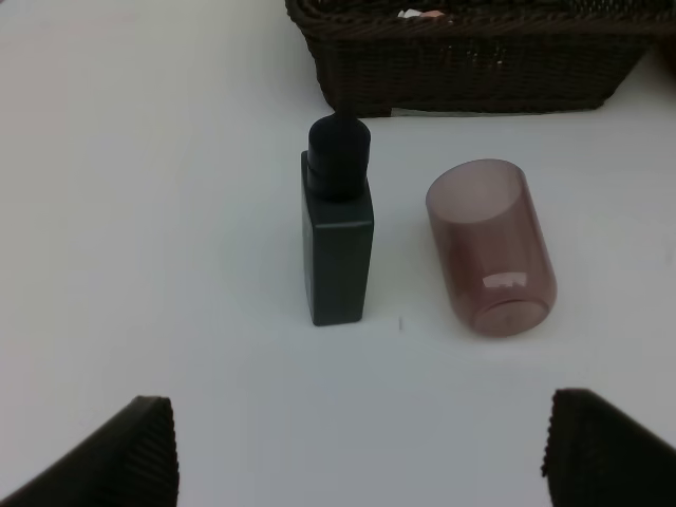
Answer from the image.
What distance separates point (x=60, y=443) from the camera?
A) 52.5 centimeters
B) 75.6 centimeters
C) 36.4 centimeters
C) 36.4 centimeters
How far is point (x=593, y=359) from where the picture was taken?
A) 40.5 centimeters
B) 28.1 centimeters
A) 40.5 centimeters
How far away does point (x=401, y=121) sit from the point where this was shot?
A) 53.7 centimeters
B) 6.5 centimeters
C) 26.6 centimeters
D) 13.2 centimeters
A) 53.7 centimeters
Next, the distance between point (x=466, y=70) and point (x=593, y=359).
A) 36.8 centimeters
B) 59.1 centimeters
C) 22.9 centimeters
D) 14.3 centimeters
C) 22.9 centimeters
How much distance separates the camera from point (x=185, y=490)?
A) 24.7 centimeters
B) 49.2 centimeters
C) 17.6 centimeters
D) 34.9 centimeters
D) 34.9 centimeters
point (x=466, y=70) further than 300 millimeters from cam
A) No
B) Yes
B) Yes
